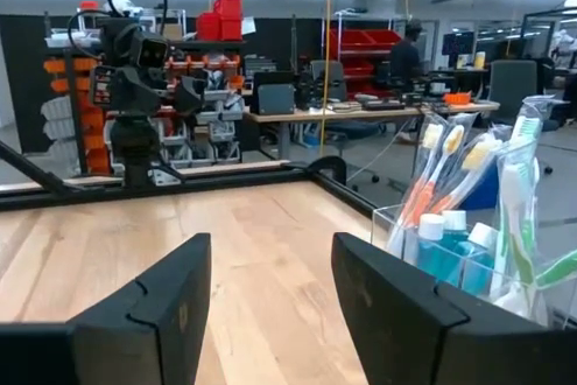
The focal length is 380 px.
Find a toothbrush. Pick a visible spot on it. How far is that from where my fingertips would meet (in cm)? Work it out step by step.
Where the fingertips would meet: at (271, 247), depth: about 10.9 cm
Toothbrush: at (480, 158), depth: about 35.6 cm
Ahead = object depth - fingertip depth = 35.6 - 10.9 = 24.7 cm
Right of the fingertips: about 22.4 cm
Down from the fingertips: about -4.3 cm
Straight-line distance = sqrt(ahead^2 + right^2 + down^2) = sqrt(24.7^2 + 22.4^2 + (-4.3)^2) = 33.6 cm
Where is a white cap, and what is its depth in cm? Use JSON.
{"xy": [431, 221], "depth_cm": 36.9}
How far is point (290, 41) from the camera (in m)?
5.225
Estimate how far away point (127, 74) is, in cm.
51.2
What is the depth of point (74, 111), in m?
2.595
